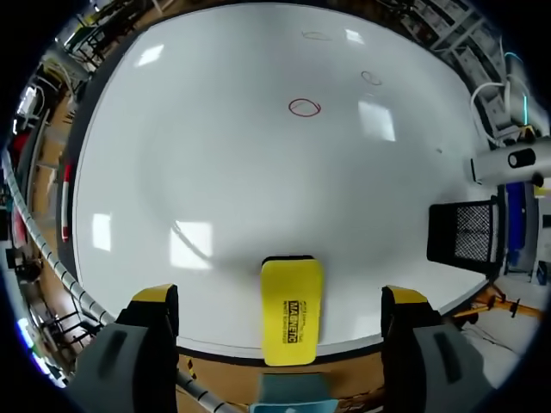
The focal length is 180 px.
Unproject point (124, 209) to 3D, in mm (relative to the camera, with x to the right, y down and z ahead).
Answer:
(-177, -1, 150)

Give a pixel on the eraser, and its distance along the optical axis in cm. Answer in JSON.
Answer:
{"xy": [292, 311], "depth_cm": 13.2}

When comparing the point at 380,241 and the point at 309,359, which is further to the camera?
the point at 380,241

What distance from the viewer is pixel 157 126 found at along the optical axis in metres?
0.157

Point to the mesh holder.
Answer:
[465,237]

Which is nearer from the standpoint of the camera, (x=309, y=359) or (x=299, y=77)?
(x=309, y=359)

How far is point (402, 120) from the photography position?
17.6cm

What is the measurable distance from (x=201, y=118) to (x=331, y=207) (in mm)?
161

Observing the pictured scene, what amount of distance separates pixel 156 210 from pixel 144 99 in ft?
0.523

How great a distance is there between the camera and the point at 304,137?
16.6 centimetres

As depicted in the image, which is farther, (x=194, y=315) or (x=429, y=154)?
(x=429, y=154)

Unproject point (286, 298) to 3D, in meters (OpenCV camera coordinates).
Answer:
(0.005, 0.070, 0.133)

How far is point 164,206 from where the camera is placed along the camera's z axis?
0.506ft

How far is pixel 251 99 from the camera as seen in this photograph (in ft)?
0.541

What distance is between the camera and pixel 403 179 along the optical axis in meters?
0.171

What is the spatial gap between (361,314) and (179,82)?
0.351m

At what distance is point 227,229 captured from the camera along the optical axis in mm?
157

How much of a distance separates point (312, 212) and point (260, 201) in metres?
0.048

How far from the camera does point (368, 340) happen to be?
0.523 feet
